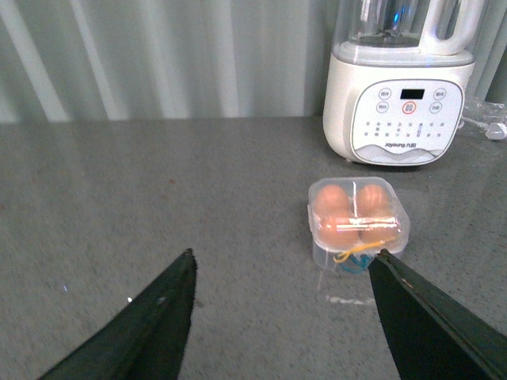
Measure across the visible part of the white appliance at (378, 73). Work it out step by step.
Physical size: about 19.3 cm
Edges: (330, 66), (465, 88)
Apparent size = sqrt((465 - 330)^2 + (88 - 66)^2) = 137 px
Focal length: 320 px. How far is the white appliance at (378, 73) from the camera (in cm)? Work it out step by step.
Depth = focal length * physical size / apparent size = 320 * 19.3 / 137 = 45.1 cm
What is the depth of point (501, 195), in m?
0.457
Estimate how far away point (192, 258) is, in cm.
9.9
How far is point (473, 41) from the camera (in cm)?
44.3
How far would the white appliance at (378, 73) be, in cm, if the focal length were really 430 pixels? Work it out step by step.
Depth = focal length * physical size / apparent size = 430 * 19.3 / 137 = 60.6 cm
